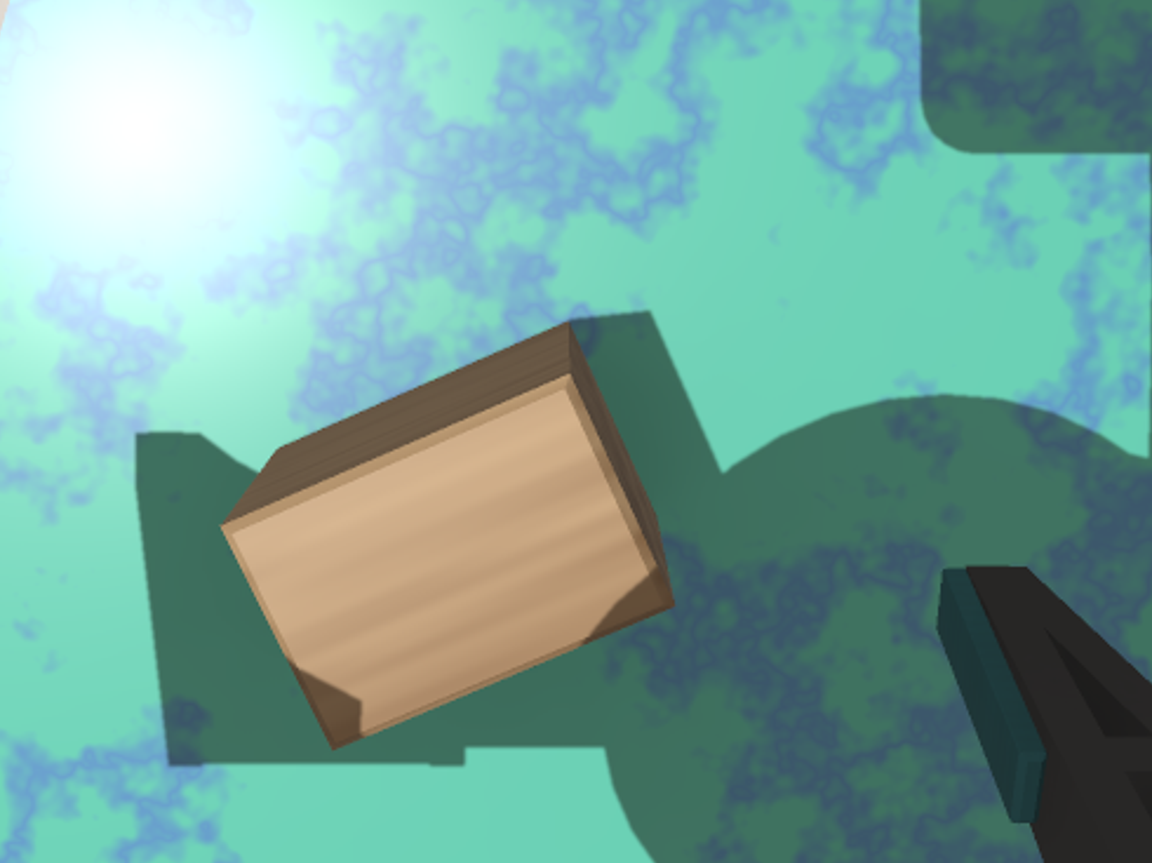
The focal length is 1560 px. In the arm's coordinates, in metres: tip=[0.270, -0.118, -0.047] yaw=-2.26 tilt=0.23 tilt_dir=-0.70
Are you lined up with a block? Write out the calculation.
Block: at (450, 537)
Spot straight below the gripper: (450, 552)
Gap right in the image ~ 0.000 m
Gap up in the image ~ 0.001 m
Image right, in the arm's axes = (cos(yaw), sin(yaw)) = (cos(-2.26), sin(-2.26)) = (-0.636, -0.772)
Image up, in the arm's axes = (-sin(yaw), cos(yaw)) = (0.772, -0.636)
Move = gap right * image right + gap up * image up = 0.000 * (-0.636, -0.772) + 0.001 * (0.772, -0.636) = (0.001, -0.001) m
Target = tip + move = (0.270, -0.118) + (0.001, -0.001) = (0.271, -0.119) m
Distance to move = sqrt(0.001**2 + (-0.001)**2) = 0.001 m
Lined up (within 0.02 m)? 0.001 < 0.02, so yes
